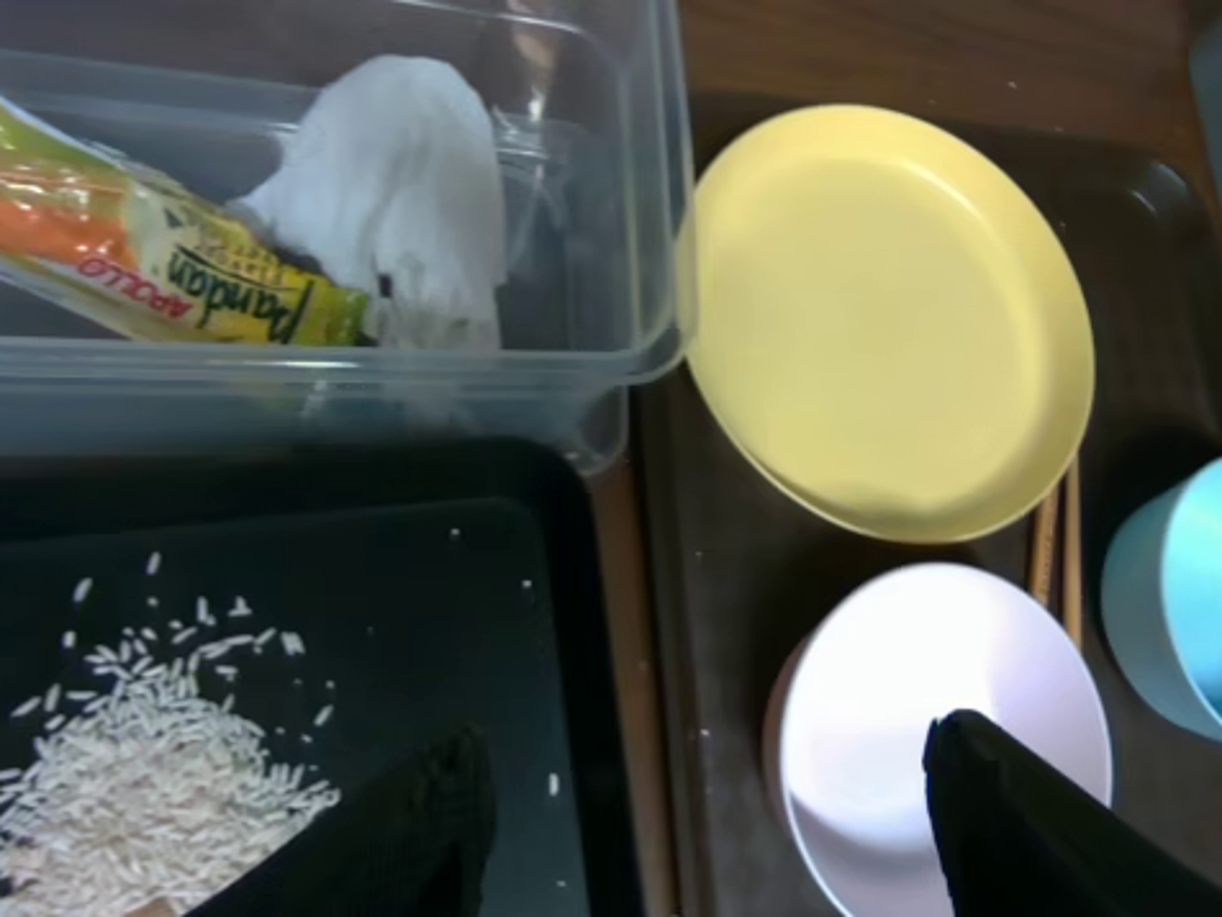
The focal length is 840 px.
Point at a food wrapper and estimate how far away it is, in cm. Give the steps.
Location: (14, 196)
Edges: (87, 318), (145, 167)
Size in pixels = √((145 - 87)² + (318 - 167)²) = 162 px
Real size ≈ 4.8 cm
Depth = focal length · real size / size in pixels = 840 · 4.8 / 162 = 24.9 cm
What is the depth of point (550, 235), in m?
0.31
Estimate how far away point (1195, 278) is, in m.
0.41
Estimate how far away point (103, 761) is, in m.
0.23
